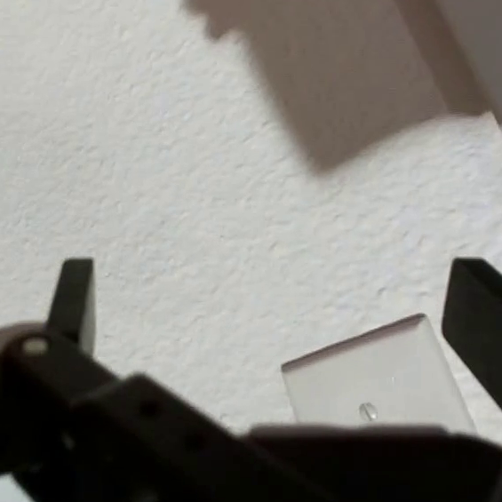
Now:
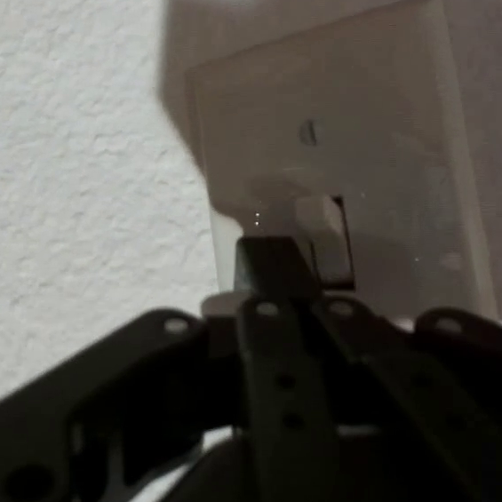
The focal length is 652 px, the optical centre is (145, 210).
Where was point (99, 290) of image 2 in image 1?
out of view
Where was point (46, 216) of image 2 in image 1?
hidden
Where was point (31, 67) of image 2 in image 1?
[167, 366]
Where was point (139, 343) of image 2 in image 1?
on the gripper
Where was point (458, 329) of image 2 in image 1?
on the gripper
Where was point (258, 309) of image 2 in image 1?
on the gripper
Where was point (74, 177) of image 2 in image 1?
hidden
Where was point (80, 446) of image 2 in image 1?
on the gripper
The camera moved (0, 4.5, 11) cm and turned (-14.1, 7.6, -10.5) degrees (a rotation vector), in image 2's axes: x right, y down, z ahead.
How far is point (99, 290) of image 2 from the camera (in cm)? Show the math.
Match in image 1: out of view, so can't triangulate
Depth by eye ≈ 21.5 cm
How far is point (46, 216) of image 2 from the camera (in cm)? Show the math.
Match in image 1: hidden, so can't triangulate
Depth by eye ≈ 23.0 cm
